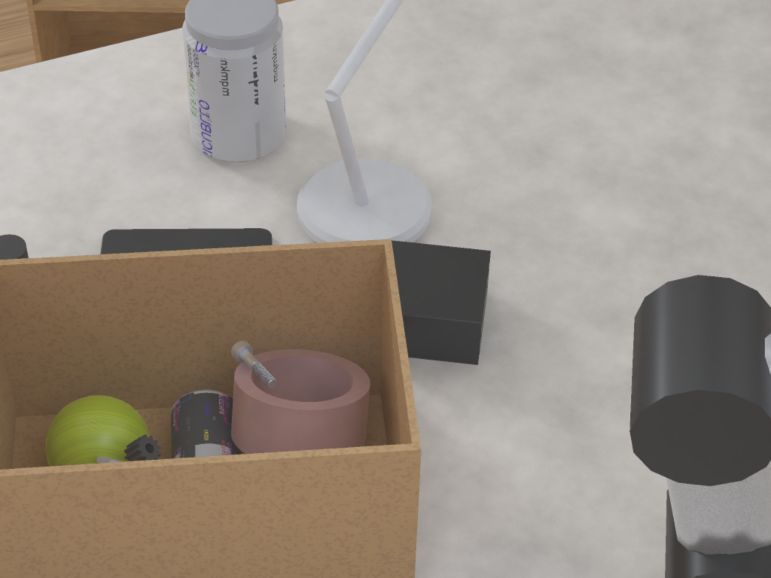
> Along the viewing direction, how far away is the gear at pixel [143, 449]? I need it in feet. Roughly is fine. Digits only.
4
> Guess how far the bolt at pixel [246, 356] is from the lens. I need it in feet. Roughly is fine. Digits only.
4
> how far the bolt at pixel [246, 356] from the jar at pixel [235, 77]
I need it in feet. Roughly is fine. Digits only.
1
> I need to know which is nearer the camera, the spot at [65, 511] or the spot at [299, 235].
spot at [65, 511]
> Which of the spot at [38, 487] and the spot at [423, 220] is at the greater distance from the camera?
spot at [423, 220]
